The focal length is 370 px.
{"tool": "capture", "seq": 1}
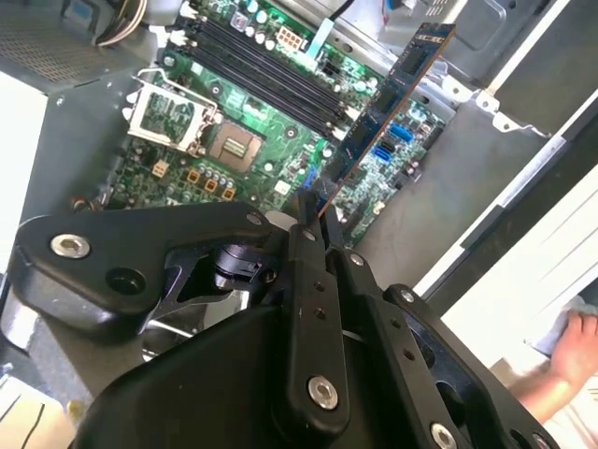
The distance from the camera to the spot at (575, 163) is 7.4 inches.
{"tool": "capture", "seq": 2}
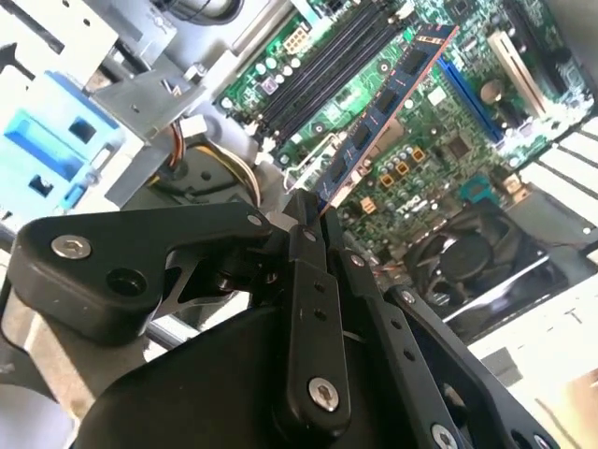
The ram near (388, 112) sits 5.5 inches from the camera.
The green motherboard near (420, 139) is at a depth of 13.5 inches.
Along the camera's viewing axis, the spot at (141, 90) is 9.1 inches out.
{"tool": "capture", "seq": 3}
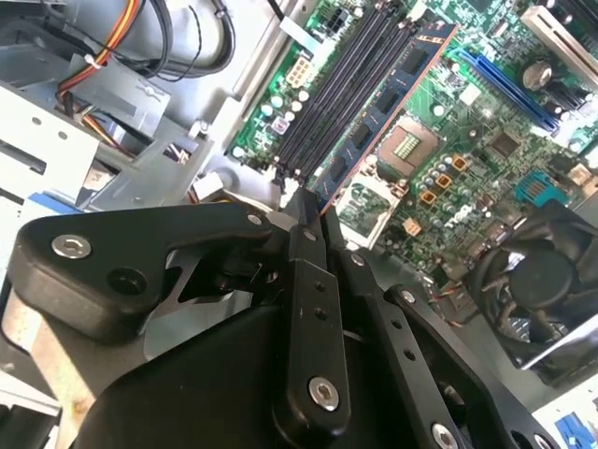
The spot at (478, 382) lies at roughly 3.4 inches from the camera.
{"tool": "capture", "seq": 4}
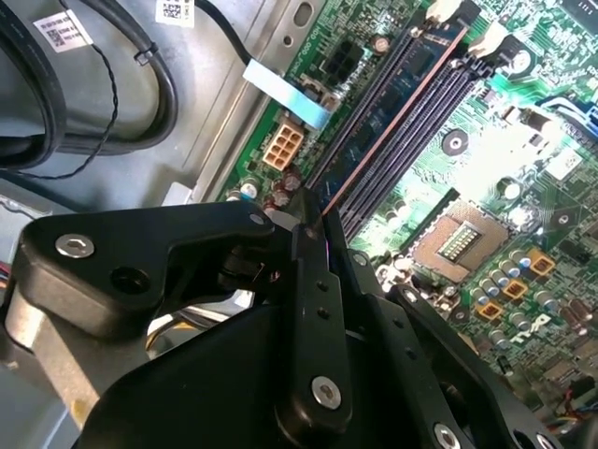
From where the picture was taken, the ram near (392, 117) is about 5.9 inches away.
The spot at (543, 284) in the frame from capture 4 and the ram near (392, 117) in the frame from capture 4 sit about 5.4 inches from each other.
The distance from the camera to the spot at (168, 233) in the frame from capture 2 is 3.4 inches.
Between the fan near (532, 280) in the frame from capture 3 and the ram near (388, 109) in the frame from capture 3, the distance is 7.4 inches.
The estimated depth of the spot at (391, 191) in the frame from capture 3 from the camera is 12.3 inches.
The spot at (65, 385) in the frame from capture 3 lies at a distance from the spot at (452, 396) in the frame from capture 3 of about 3.3 inches.
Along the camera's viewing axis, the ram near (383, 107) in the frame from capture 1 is 5.5 inches out.
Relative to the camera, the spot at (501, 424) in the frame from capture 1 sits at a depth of 3.0 inches.
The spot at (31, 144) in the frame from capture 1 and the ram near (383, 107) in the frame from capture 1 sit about 7.3 inches from each other.
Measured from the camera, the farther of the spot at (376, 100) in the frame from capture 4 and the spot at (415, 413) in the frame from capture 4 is the spot at (376, 100) in the frame from capture 4.
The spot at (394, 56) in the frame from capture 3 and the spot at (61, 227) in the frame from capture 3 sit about 9.9 inches from each other.
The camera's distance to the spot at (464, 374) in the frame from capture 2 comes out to 3.5 inches.
